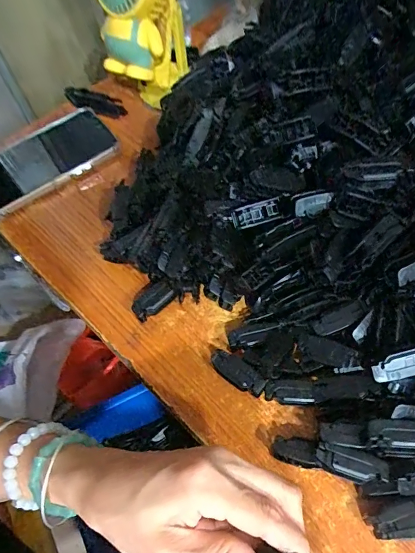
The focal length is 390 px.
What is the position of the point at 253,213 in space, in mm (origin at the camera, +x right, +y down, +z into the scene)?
(38, -47, 318)

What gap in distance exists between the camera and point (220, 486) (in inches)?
6.63

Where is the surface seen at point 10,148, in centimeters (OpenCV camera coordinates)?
(-22.2, -13.9, 50.1)

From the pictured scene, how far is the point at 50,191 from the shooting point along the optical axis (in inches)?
17.65

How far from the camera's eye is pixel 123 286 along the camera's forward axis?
1.228ft

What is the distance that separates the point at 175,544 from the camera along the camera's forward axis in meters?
0.17

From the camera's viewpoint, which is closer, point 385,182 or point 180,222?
point 385,182

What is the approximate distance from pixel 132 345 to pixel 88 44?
602 millimetres

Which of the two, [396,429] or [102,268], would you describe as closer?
[396,429]

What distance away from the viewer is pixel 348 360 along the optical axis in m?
0.28

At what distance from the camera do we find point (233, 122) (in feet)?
1.22

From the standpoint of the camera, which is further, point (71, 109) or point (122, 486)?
point (71, 109)

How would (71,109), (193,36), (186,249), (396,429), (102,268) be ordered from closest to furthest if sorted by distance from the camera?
1. (396,429)
2. (186,249)
3. (102,268)
4. (71,109)
5. (193,36)

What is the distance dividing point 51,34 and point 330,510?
0.76 metres

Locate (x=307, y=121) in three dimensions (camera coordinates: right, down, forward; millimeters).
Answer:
(82, -120, 332)

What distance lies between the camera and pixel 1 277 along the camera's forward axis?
1101mm

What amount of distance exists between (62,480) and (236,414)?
0.13 meters

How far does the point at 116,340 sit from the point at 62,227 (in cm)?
15.1

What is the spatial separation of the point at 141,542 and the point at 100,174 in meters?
0.38

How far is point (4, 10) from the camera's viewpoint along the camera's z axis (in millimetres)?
659

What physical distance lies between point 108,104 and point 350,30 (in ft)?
0.90

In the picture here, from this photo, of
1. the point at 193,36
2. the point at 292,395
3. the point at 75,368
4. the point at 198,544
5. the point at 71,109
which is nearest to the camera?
the point at 198,544

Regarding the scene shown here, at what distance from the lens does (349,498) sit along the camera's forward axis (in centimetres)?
24.7
